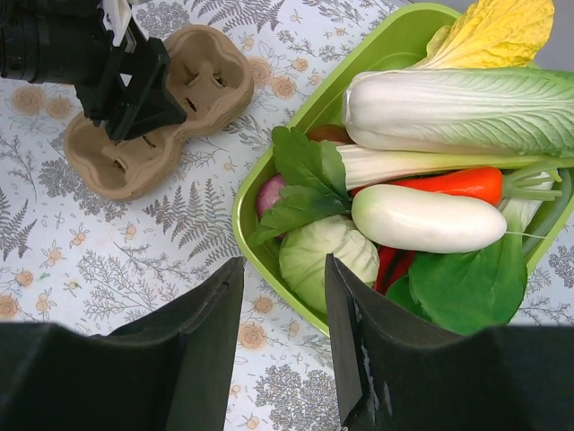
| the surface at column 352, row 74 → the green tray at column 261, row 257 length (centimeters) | 22.3 |
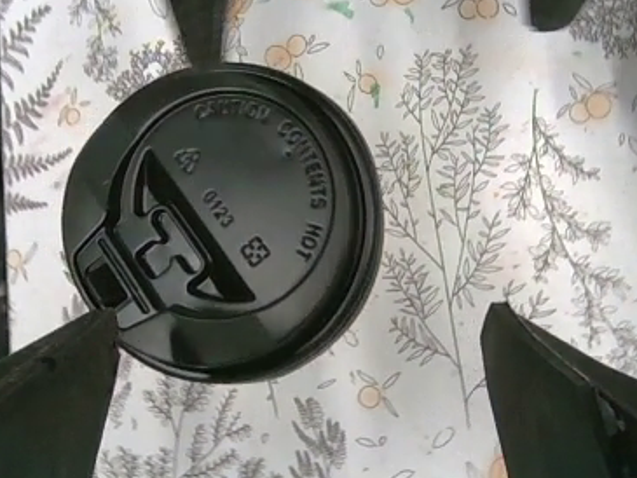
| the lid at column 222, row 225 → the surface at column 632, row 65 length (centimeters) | 19.0 |
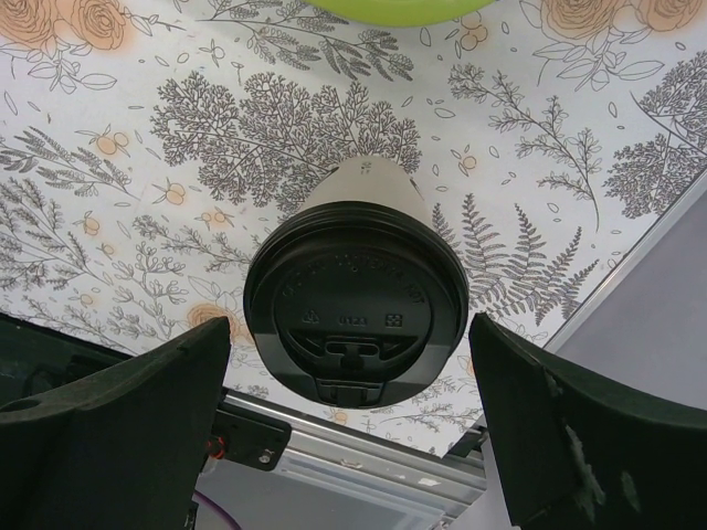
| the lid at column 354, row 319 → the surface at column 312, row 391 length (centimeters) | 4.1 |
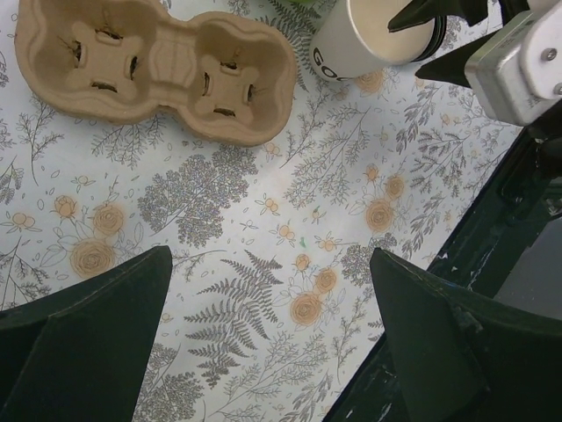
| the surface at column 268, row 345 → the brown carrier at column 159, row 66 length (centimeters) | 30.9 |
